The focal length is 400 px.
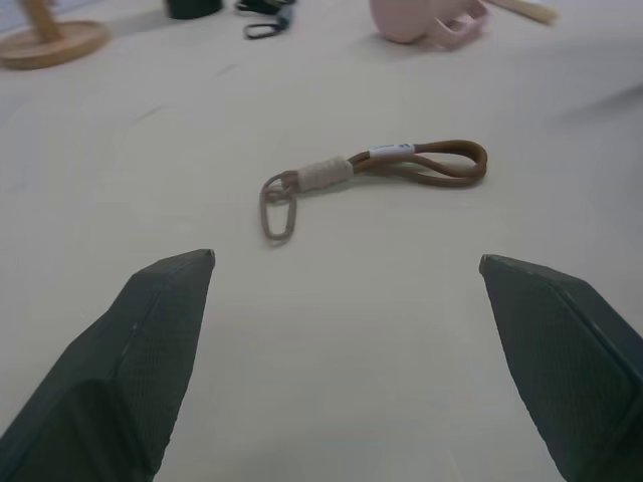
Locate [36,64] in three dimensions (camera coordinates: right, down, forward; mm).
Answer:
(-318, -199, 437)

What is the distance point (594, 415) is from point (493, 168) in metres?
0.193

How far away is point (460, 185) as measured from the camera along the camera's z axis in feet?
0.724

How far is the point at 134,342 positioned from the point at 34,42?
583mm

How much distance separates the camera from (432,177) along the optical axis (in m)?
0.225

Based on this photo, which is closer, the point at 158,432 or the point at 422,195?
the point at 158,432

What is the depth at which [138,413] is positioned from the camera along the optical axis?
0.202ft

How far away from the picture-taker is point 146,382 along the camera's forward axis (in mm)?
64

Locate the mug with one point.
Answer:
(418, 19)

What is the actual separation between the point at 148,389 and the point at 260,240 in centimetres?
13.7

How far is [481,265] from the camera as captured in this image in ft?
0.345

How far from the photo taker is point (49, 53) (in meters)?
0.437

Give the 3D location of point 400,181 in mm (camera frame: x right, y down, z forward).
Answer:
(45, -35, 227)

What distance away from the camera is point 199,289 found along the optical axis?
0.304 feet

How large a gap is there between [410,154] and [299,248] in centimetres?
9.0

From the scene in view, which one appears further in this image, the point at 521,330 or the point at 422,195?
the point at 422,195

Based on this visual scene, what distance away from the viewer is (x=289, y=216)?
0.212 m

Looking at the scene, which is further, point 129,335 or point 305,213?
point 305,213
